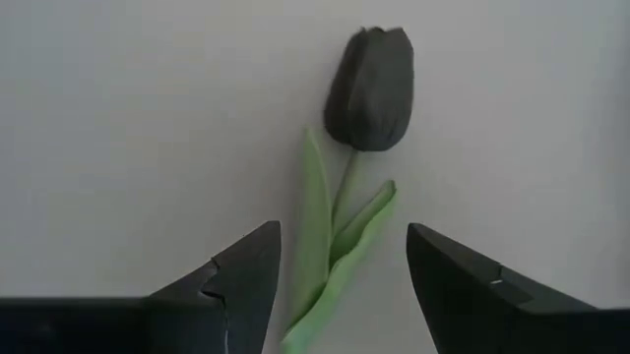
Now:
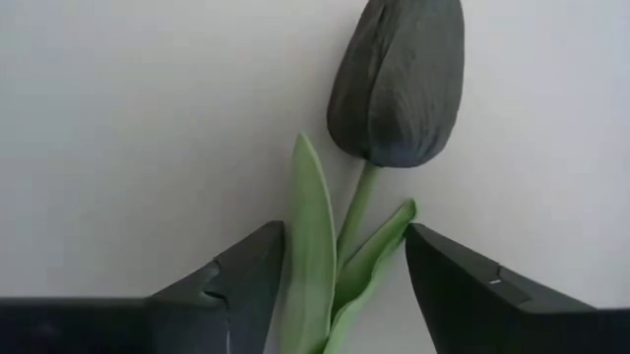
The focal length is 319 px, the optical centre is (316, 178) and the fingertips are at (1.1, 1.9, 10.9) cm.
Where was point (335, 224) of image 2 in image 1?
[331, 200]
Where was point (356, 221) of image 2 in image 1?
[344, 191]
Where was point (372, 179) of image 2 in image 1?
[356, 161]
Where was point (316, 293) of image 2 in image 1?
[315, 246]
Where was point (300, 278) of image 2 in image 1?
[303, 241]
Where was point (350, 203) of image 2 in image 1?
[341, 180]
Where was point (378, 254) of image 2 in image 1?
[368, 221]
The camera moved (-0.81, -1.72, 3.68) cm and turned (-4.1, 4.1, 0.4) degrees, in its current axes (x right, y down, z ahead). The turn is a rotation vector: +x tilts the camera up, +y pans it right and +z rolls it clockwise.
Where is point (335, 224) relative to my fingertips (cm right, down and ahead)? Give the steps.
Match in image 1: (331, 200)
Lens distortion: small
Corrected for the turn = (331, 200) rotated by (4.1, -4.1, -0.4) degrees = (308, 177)
Parallax in y = 177 - 224 = -47 px
Pixels from centre = 177 - 178 = -1 px
Depth = (focal length × move down - pixels from centre × move ahead) / parallax = (319 × (-1.72) - (-1) × 3.68) / (-47) = (-548.68 - (-3.68)) / (-47) = -545 / (-47) = 11.6 cm
Right of the camera = (x - centre x) × depth / focal length = (335 - 316) × 11.6 / 319 = 0.7 cm
Down from the camera = (y - centre y) × depth / focal length = (224 - 178) × 11.6 / 319 = 1.7 cm
Offset = (right, down, depth) - fingertips = (0.7, 1.7, 11.6) - (1.1, 1.9, 10.9) = (-0.4, -0.2, 0.7) cm
Between the fingers? maybe
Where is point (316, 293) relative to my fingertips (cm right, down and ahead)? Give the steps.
Match in image 1: (315, 246)
Lens distortion: small
Corrected for the turn = (315, 246) rotated by (4.1, -4.1, -0.4) degrees = (293, 223)
Parallax in y = 223 - 293 = -70 px
Pixels from centre = 223 - 178 = 45 px
Depth = (focal length × move down - pixels from centre × move ahead) / parallax = (319 × (-1.72) - 45 × 3.68) / (-70) = (-548.68 - 165.6) / (-70) = -714.28 / (-70) = 10.2 cm
Right of the camera = (x - centre x) × depth / focal length = (316 - 316) × 10.2 / 319 = 0.0 cm
Down from the camera = (y - centre y) × depth / focal length = (293 - 178) × 10.2 / 319 = 3.7 cm
Offset = (right, down, depth) - fingertips = (0.0, 3.7, 10.2) - (1.1, 1.9, 10.9) = (-1.1, 1.8, -0.7) cm
Between the fingers? maybe
